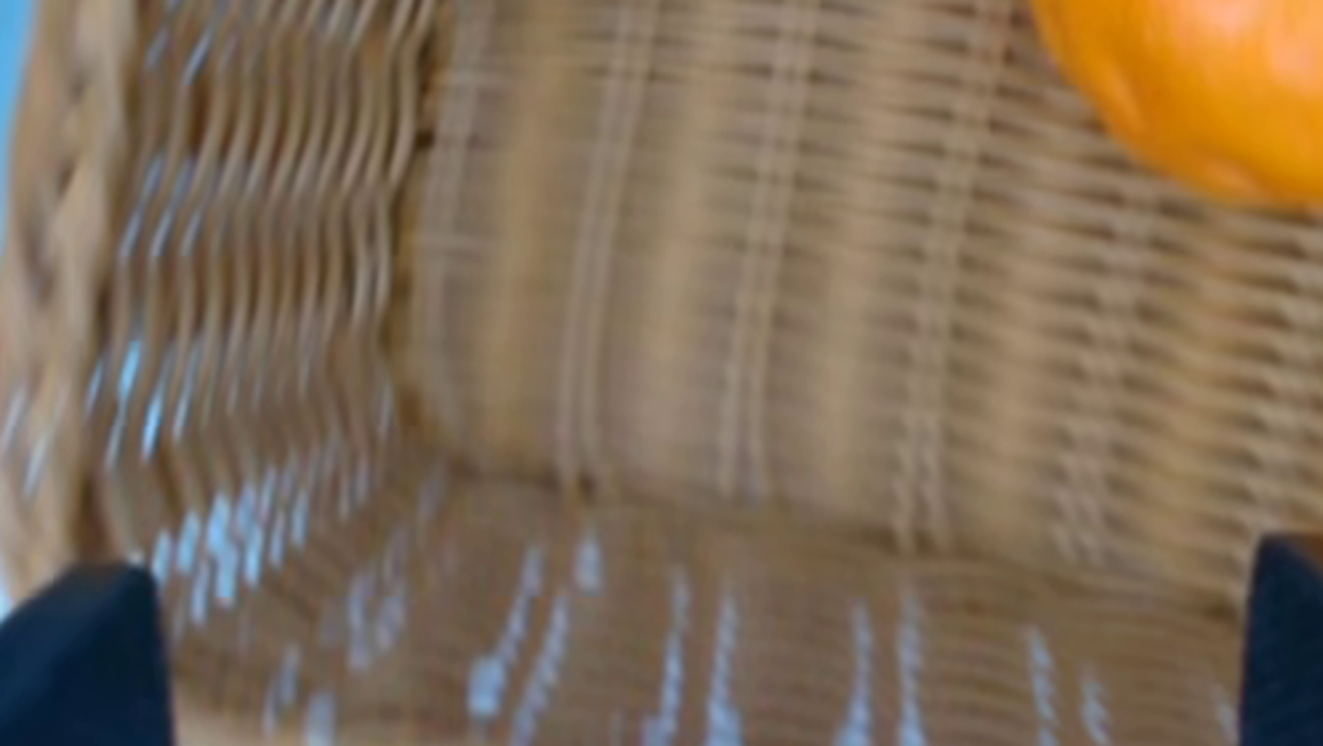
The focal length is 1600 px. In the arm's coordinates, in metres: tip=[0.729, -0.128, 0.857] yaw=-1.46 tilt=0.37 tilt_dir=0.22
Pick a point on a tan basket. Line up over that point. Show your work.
Tan basket: at (664, 406)
Spot straight below the gripper: (712, 397)
Gap right in the picture ≈ -0.008 m
Gap up in the picture ≈ -0.001 m
Picture right, in the arm's axes = (cos(yaw), sin(yaw)) = (cos(-1.46), sin(-1.46)) = (0.111, -0.994)
Picture up, in the arm's axes = (-sin(yaw), cos(yaw)) = (0.994, 0.111)
Move = gap right · picture right + gap up · picture up = -0.008 · (0.111, -0.994) + (-0.001) · (0.994, 0.111) = (-0.002, 0.008) m
Goal = tip + move = (0.729, -0.128) + (-0.002, 0.008) = (0.727, -0.120) m
Distance to move = √((-0.002)² + 0.008²) = 0.008 m
Lined up before moving (within 0.02 m)? 0.008 < 0.02, so yes
